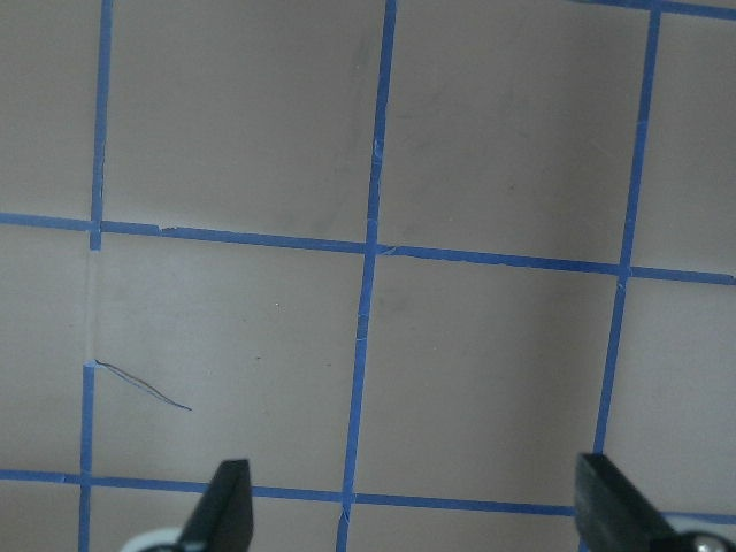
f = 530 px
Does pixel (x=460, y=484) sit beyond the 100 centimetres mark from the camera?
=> No.
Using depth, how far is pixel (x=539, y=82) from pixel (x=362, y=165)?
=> 17.4 centimetres.
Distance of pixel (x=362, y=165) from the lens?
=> 47.9 centimetres.
